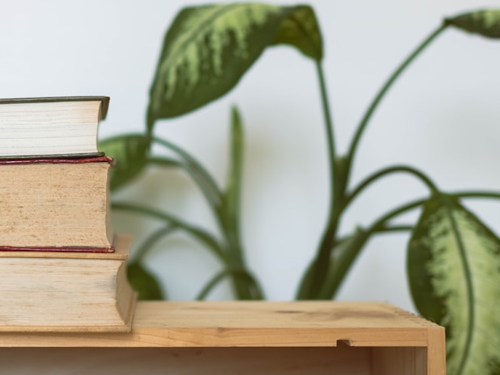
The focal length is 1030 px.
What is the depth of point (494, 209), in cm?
93.9
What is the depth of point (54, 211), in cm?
58.5
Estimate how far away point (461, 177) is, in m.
0.94
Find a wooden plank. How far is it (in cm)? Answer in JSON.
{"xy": [177, 326], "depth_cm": 61.6}
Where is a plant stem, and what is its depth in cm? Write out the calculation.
Location: (344, 177)
Opposite edges: (300, 297), (443, 24)
Span in the image = √((443 - 300)² + (297 - 24)²) = 308 px
True span ≈ 24.6 cm
Depth = focal length · true span / span in the image = 1030 · 24.6 / 308 = 82.3 cm
